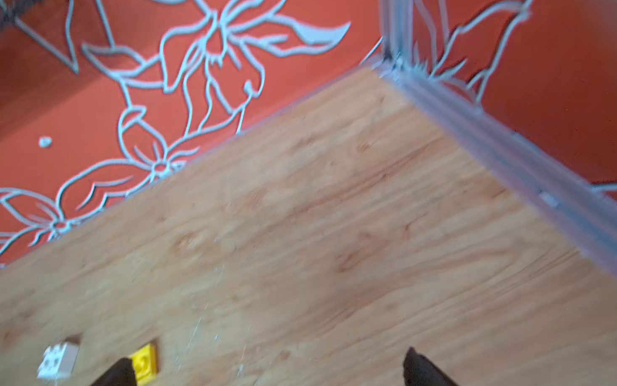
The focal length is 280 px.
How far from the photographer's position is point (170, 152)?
0.517 meters

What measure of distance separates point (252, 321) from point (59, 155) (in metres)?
0.438

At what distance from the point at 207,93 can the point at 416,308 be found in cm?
44.3

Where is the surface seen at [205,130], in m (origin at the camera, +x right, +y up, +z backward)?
(-0.200, 0.110, -0.522)

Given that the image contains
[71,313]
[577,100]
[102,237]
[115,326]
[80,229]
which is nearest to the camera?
[577,100]

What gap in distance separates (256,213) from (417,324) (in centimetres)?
22.1

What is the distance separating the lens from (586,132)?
11.85 inches

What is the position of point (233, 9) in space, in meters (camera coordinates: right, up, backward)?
(-0.118, 0.262, -0.437)

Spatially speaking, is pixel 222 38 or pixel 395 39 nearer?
pixel 222 38

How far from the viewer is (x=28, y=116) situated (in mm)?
390

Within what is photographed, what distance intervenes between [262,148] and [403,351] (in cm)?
32.5

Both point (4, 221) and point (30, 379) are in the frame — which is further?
point (4, 221)

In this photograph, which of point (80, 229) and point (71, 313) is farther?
point (80, 229)

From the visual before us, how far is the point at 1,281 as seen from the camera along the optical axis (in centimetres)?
44.0

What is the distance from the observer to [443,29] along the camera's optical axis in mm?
409

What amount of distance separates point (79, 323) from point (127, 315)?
0.084 m

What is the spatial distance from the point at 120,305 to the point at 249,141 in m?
0.300

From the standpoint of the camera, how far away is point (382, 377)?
23.5 centimetres

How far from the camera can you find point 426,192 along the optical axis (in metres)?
0.329

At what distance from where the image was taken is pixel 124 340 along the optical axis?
31.0 centimetres

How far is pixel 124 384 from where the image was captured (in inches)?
3.06

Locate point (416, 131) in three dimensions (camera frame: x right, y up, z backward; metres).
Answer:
(0.133, 0.072, -0.387)

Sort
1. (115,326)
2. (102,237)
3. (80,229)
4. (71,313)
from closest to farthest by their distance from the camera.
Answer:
(115,326) → (71,313) → (102,237) → (80,229)
